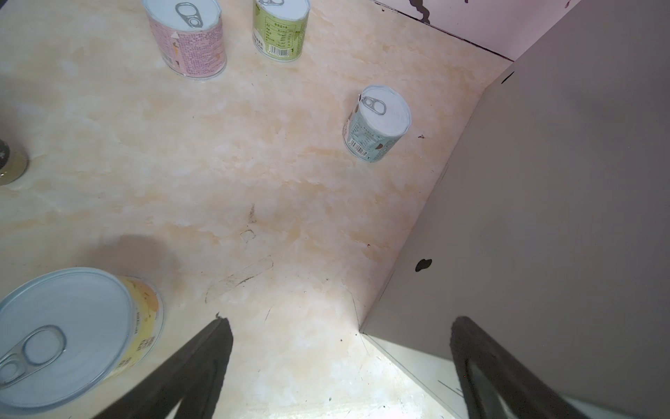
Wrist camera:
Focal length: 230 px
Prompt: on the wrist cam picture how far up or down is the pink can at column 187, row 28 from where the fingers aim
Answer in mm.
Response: 128 mm up

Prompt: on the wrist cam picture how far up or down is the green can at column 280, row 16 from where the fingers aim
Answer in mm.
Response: 149 mm up

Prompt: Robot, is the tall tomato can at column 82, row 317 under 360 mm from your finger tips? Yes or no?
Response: yes

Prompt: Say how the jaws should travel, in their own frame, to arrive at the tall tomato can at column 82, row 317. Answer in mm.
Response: 163 mm left, then 43 mm down, then 43 mm forward

